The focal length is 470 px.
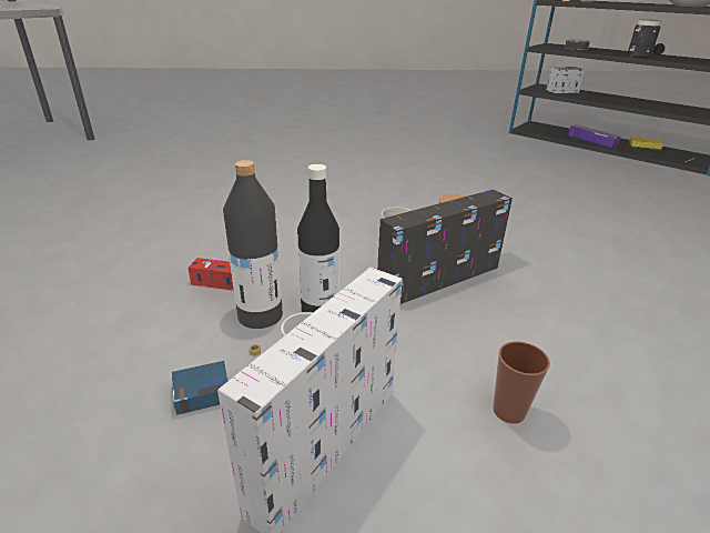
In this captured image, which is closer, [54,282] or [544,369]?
[544,369]

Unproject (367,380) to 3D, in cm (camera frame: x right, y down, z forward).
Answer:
(1.8, 15.9, 66.1)

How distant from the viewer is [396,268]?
920 mm

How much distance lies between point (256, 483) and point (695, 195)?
161.6 centimetres

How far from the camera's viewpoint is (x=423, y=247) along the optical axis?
933mm

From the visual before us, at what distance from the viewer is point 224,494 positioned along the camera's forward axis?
2.019ft

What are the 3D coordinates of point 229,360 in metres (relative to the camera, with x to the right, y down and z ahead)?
(-0.220, 0.164, 0.828)

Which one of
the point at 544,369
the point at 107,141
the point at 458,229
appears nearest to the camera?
the point at 544,369

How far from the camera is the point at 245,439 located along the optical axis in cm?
48.5

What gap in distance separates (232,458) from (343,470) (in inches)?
7.31

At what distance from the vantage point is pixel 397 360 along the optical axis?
837 mm

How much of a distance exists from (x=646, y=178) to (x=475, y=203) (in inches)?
39.84

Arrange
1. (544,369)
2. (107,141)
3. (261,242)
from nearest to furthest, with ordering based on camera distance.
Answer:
(544,369) → (261,242) → (107,141)

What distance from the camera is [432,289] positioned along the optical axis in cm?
101.1

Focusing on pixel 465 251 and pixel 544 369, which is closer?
pixel 544 369

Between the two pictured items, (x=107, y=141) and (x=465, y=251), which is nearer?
(x=465, y=251)

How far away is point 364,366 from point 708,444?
0.53 meters

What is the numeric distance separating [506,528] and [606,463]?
0.19m

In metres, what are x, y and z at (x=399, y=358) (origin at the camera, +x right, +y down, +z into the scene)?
(0.080, 0.163, 0.842)

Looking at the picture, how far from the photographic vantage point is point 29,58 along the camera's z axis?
75.88 inches

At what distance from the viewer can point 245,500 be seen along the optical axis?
21.88 inches

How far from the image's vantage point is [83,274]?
1048 mm

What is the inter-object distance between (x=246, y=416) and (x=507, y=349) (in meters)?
0.42
